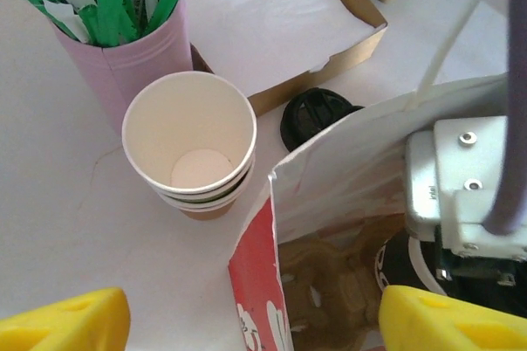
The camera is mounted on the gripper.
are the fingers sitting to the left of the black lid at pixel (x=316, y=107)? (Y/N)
Y
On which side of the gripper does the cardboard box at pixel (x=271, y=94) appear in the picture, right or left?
right
